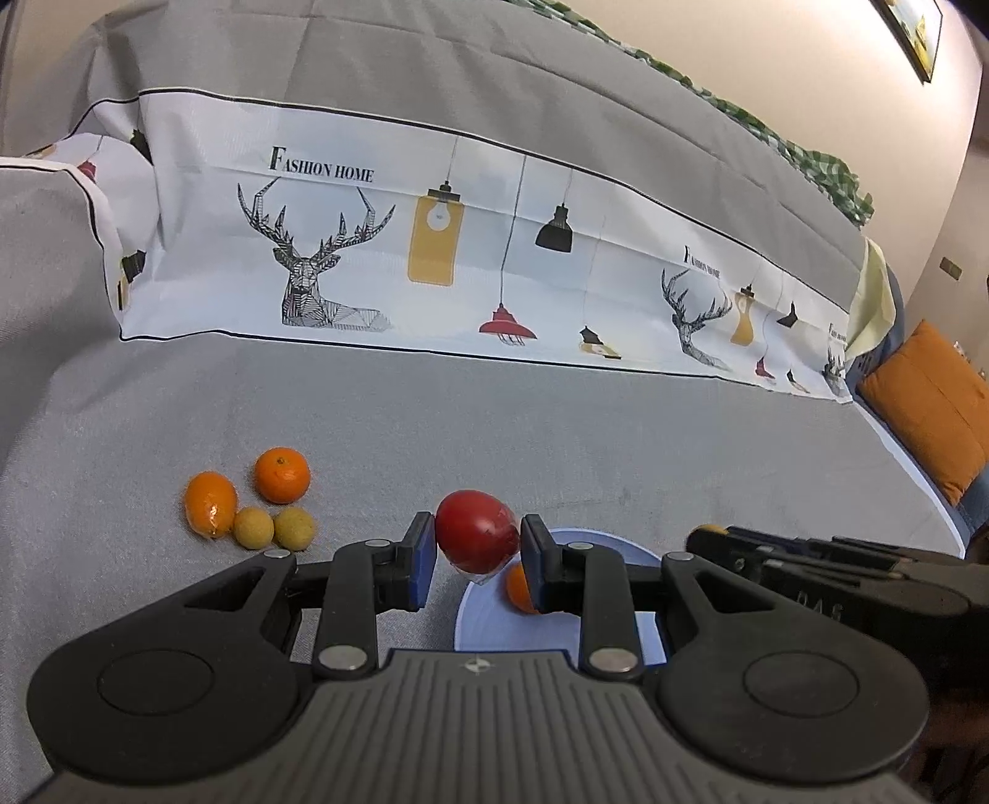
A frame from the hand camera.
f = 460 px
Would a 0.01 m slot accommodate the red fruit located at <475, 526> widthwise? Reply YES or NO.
NO
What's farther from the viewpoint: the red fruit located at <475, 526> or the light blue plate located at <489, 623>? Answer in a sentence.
The farther one is the light blue plate.
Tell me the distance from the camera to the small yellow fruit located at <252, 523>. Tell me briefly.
Roughly 0.242 m.
